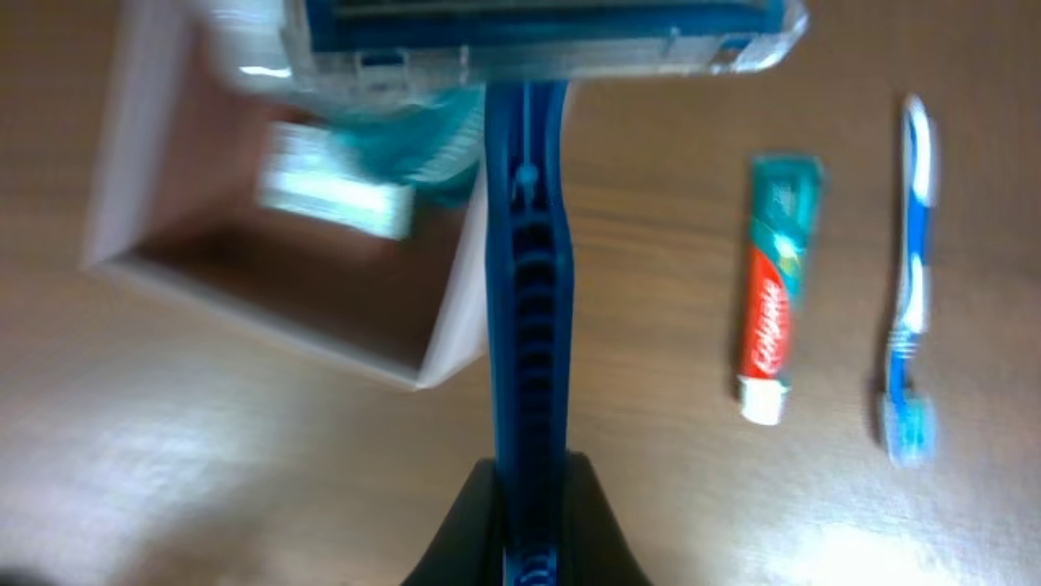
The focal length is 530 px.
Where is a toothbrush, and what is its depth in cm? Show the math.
Position in the image: (908, 415)
Edge pixels: (909, 98), (909, 466)
Size in the image = 466 - 98 = 368 px
Physical size ≈ 20.4 cm
Depth = focal length × physical size / size in the image = 530 × 20.4 / 368 = 29.4 cm
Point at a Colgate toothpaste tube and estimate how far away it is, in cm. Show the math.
Position in the image: (786, 173)
Edge pixels: (770, 424), (789, 155)
Size in the image = √((789 - 770)² + (424 - 155)²) = 270 px
Physical size ≈ 15.1 cm
Depth = focal length × physical size / size in the image = 530 × 15.1 / 270 = 29.6 cm
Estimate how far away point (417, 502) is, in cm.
35.2
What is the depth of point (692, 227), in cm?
30.9
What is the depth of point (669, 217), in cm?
31.1
